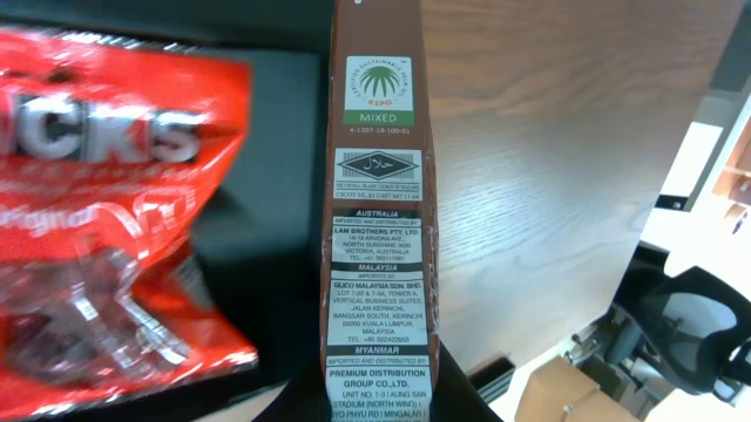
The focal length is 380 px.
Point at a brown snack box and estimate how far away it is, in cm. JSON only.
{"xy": [379, 269], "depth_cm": 7.2}
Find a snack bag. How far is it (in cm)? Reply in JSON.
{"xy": [123, 116], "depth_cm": 13.0}
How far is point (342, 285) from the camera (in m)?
0.07
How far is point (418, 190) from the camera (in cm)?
7.7
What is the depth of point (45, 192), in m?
0.12
